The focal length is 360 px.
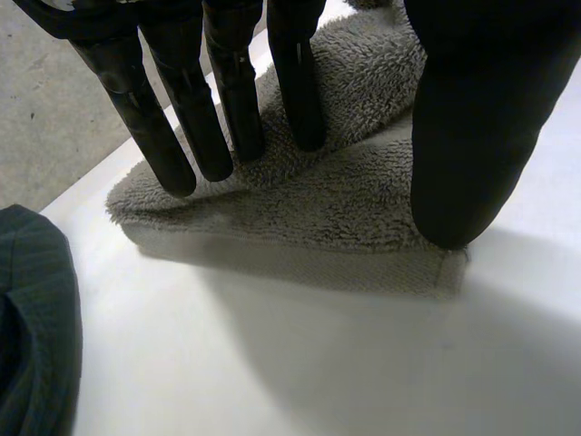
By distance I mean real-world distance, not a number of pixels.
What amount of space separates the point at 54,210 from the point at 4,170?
0.340 feet

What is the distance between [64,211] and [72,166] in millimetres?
134

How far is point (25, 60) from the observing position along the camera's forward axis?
0.465 m

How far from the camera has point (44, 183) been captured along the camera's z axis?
0.512 m

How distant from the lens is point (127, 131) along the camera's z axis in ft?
1.805

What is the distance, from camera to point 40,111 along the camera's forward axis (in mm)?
487

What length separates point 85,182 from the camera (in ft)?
1.621

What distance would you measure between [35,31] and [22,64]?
0.152 ft

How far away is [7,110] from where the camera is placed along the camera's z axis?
469mm

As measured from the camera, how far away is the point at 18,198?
1.646ft

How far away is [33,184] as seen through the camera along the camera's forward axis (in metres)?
0.506

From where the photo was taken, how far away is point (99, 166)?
0.526 meters

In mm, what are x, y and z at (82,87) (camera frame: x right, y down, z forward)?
(-299, -191, 505)

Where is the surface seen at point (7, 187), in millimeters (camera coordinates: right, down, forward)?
(-395, -47, 491)

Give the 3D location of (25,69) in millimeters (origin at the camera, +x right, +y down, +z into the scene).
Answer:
(-351, -201, 467)
